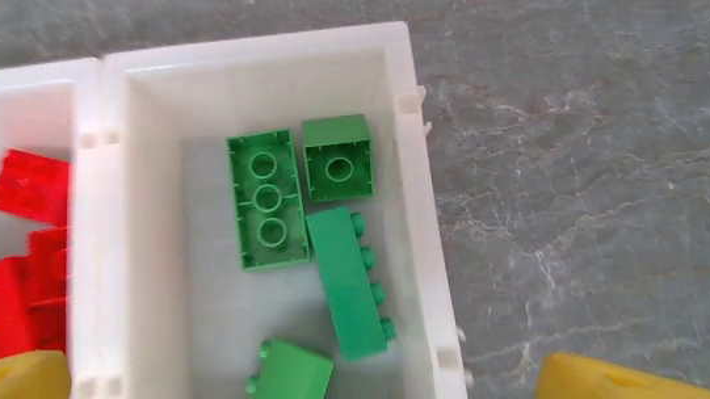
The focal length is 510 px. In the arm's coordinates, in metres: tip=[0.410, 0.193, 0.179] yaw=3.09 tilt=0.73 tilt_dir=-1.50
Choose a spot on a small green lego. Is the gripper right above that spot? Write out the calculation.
Small green lego: pixel (288, 391)
Where the gripper would land: (335, 350)
Offset right in the picture ≈ -0.020 m
Offset up in the picture ≈ -0.017 m
Picture right, in the arm's axes = (cos(yaw), sin(yaw)) = (cos(3.09), sin(3.09)) = (-0.999, 0.052)
Picture up, in the arm's axes = (-sin(yaw), cos(yaw)) = (-0.052, -0.999)
Move = offset right × picture right + offset up × picture up = -0.020 × (-0.999, 0.052) + (-0.017) × (-0.052, -0.999) = (0.021, 0.016) m
Target = tip + move = (0.410, 0.193) + (0.021, 0.016) = (0.431, 0.209) m
Length of the move = √(0.021² + 0.016²) = 0.026 m
Lined up (within 0.02 m)? 0.026 ≥ 0.02, so no
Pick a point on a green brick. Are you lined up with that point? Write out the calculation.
Green brick: pixel (337, 142)
Where the gripper would land: (335, 350)
Offset right in the picture ≈ 0.002 m
Offset up in the picture ≈ 0.090 m
Picture right, in the arm's axes = (cos(yaw), sin(yaw)) = (cos(3.09), sin(3.09)) = (-0.999, 0.052)
Picture up, in the arm's axes = (-sin(yaw), cos(yaw)) = (-0.052, -0.999)
Move = offset right × picture right + offset up × picture up = 0.002 × (-0.999, 0.052) + 0.090 × (-0.052, -0.999) = (-0.007, -0.090) m
Target = tip + move = (0.410, 0.193) + (-0.007, -0.090) = (0.403, 0.103) m
Length of the move = √((-0.007)² + (-0.090)²) = 0.090 m
Lined up (within 0.02 m)? 0.090 ≥ 0.02, so no
